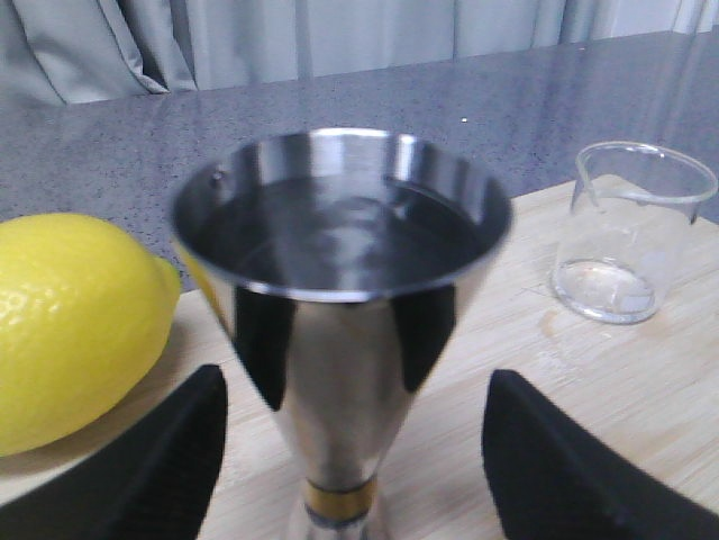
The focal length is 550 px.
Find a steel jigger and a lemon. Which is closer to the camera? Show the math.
Steel jigger: pixel (343, 293), depth: about 6.0 cm
Lemon: pixel (73, 326), depth: about 15.2 cm
Depths: 6.0 < 15.2
Closer to the camera: steel jigger
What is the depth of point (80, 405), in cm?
15.9
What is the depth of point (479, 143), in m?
0.43
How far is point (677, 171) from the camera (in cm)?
21.9
